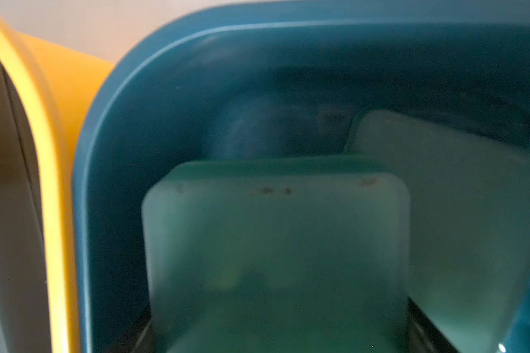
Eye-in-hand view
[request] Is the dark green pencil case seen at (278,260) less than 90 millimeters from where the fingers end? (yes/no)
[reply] yes
